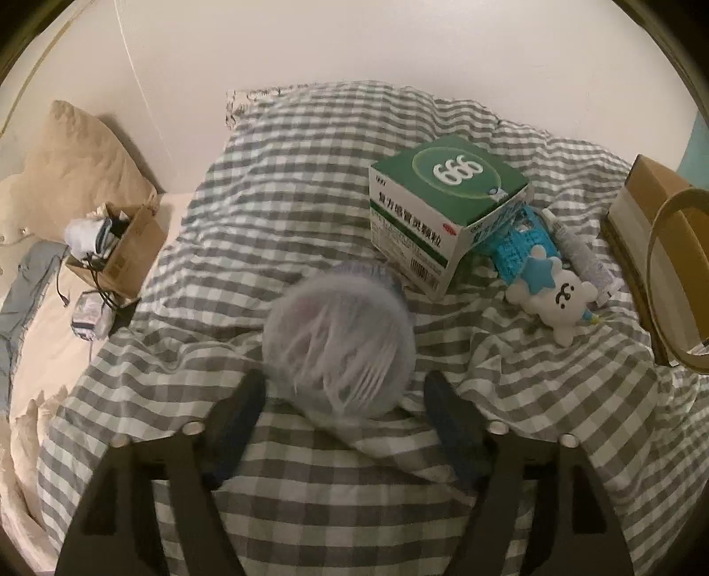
Where in the image can you see a white plush toy? (Use "N/A" if it's out of view.) Answer: (x=550, y=288)
